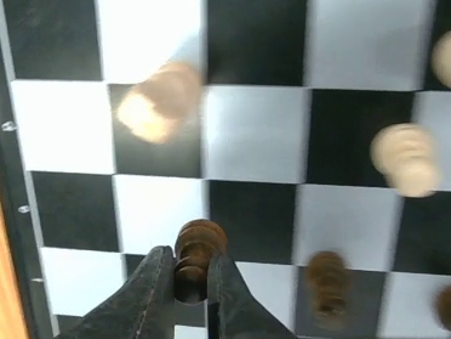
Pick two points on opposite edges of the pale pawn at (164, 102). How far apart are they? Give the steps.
True size ≈ 1.4 cm
Endpoints: (144, 82), (183, 121)
Size in the image = √((183 - 144)² + (121 - 82)²) = 55 px
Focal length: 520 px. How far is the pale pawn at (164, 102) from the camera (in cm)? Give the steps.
Depth = focal length × true size / size in the image = 520 × 1.4 / 55 = 13.2 cm
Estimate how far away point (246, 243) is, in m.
0.183
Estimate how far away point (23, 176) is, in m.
0.185
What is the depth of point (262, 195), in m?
0.174
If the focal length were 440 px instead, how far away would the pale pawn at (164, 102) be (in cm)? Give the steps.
Depth = focal length × true size / size in the image = 440 × 1.4 / 55 = 11.2 cm
